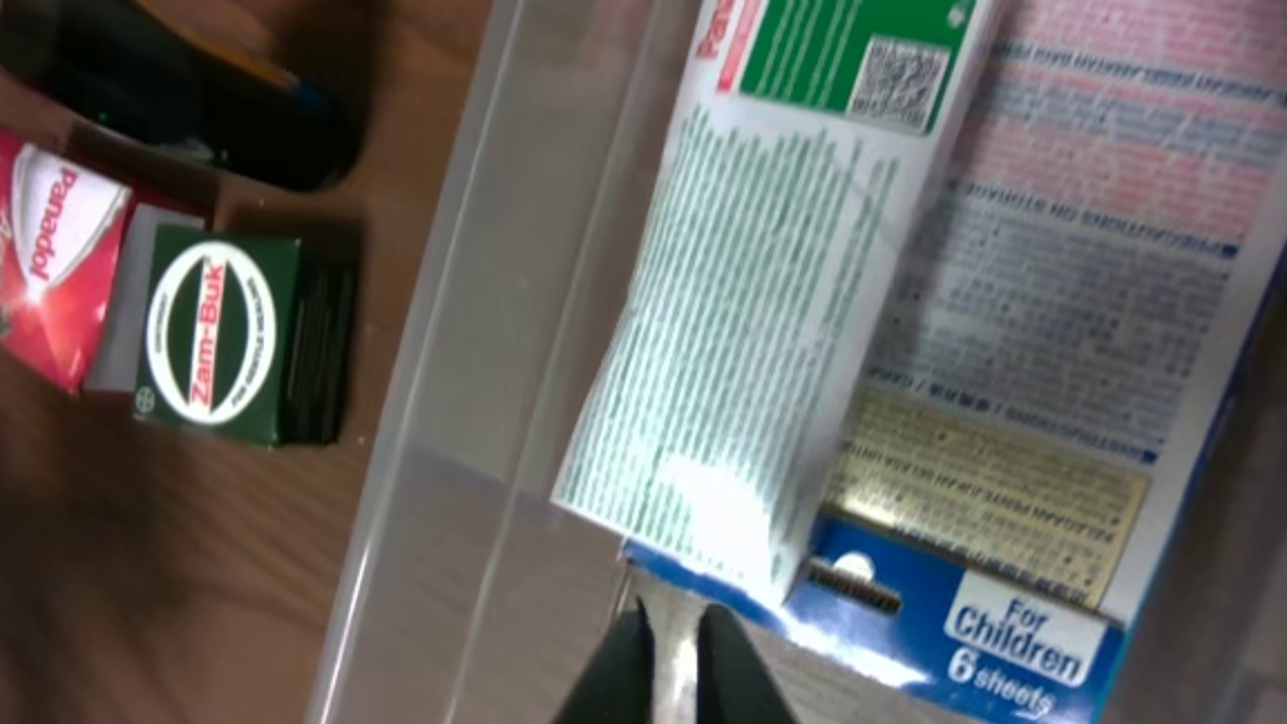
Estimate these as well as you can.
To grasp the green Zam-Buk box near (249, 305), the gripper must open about 0.065 meters.
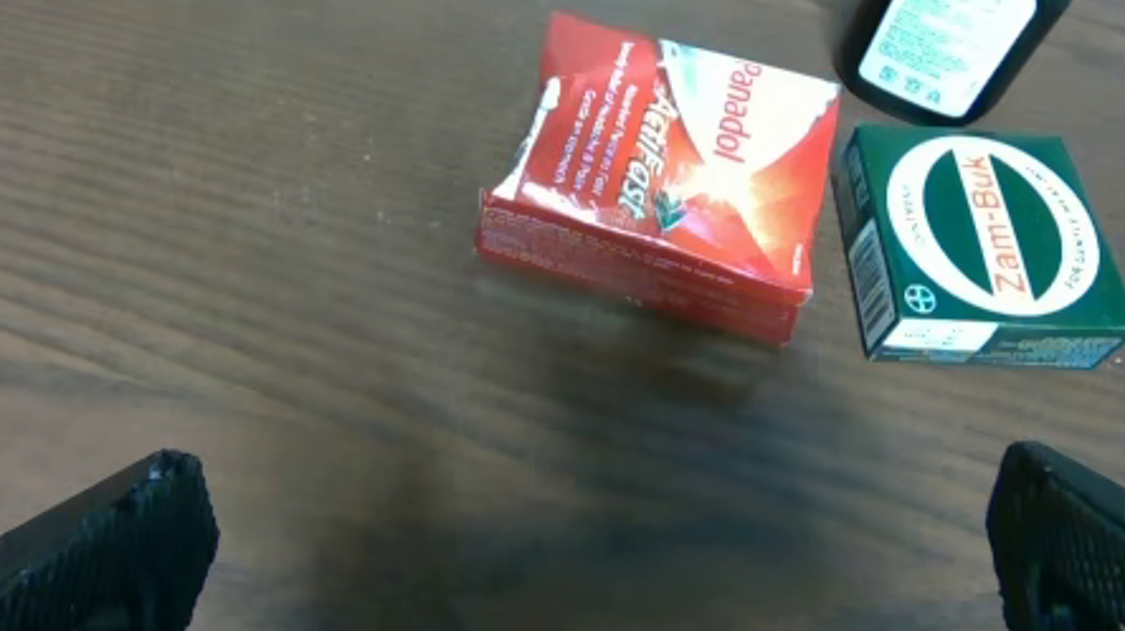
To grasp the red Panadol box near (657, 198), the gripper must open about 0.076 meters.
